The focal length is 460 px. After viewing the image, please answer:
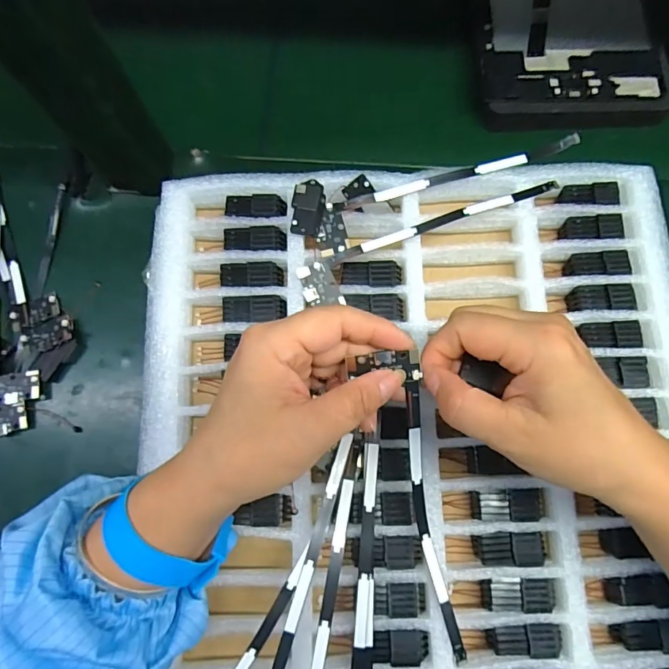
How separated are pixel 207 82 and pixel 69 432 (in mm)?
314

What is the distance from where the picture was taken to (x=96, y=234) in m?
0.378

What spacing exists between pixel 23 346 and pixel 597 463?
0.384 m

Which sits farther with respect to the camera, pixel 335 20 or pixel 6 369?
pixel 335 20

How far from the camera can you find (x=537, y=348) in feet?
0.627

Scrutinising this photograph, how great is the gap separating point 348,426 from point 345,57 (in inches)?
15.23

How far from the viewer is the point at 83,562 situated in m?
0.223

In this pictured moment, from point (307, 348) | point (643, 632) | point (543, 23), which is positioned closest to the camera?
point (307, 348)

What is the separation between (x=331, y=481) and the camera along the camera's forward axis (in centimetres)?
26.7

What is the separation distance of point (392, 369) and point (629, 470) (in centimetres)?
10.8

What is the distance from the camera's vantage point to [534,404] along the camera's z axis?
7.76 inches

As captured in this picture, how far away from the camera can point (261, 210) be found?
0.315m

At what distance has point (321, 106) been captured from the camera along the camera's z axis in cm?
43.4

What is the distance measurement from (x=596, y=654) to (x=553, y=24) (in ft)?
1.544

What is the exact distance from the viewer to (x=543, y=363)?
7.51 inches

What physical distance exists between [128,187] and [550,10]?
1.287ft

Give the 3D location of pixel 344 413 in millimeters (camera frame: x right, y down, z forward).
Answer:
(4, 35, 203)

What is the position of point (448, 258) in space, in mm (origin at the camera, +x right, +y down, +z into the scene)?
(78, -52, 314)

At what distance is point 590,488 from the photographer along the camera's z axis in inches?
7.79

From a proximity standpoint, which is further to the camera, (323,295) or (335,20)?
(335,20)

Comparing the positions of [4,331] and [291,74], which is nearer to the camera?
[4,331]

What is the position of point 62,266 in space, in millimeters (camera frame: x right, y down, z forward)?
(-220, -55, 374)

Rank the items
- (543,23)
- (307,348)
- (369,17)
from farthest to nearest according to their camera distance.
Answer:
(369,17), (543,23), (307,348)
